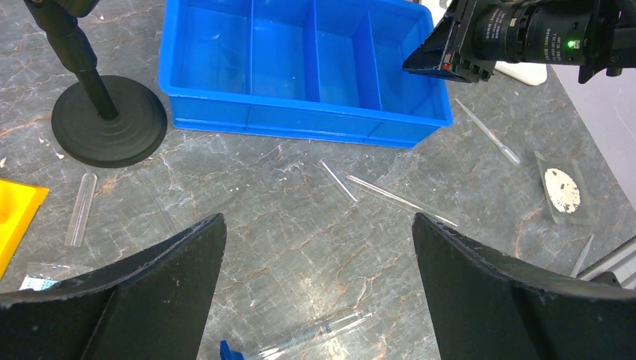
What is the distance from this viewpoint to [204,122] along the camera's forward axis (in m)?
0.379

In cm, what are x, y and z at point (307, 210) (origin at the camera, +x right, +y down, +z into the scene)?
(-2.0, 3.7, 40.8)

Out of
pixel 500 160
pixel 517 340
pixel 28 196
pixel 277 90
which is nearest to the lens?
pixel 517 340

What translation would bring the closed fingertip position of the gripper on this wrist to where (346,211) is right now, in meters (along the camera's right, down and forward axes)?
(0.033, 0.022, 0.276)

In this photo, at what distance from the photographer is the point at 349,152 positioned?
45.5 centimetres

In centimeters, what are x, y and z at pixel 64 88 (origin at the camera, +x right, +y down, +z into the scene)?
(-29.1, -10.5, 36.1)

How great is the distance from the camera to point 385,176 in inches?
18.17

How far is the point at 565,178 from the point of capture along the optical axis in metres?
0.583

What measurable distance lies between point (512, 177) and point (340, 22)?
37.8cm

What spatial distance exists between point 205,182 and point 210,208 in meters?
0.031

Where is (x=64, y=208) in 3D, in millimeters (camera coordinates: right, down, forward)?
(-263, 28, 326)

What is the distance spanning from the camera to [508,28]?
12.17 inches

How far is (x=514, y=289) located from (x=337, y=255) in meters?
0.340

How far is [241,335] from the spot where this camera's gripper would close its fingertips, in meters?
0.256

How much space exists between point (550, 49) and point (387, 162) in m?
0.232

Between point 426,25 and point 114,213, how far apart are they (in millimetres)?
470

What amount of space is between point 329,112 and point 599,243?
1.803 feet

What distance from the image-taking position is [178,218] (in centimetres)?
35.7

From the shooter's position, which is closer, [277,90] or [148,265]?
[148,265]

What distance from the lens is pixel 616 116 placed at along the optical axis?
633 millimetres

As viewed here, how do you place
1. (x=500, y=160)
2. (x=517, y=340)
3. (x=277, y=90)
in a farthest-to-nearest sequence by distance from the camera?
(x=500, y=160), (x=277, y=90), (x=517, y=340)

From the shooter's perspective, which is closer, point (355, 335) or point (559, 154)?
point (355, 335)

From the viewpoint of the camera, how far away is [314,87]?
0.416 metres

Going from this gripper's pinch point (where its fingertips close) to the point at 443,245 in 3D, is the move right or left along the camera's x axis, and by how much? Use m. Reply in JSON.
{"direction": "right", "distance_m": 0.044}

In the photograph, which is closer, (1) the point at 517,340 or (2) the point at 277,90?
(1) the point at 517,340

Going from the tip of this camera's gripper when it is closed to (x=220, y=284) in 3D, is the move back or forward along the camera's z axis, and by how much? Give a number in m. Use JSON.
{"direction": "forward", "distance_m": 0.201}

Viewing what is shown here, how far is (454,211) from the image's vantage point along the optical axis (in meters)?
0.482
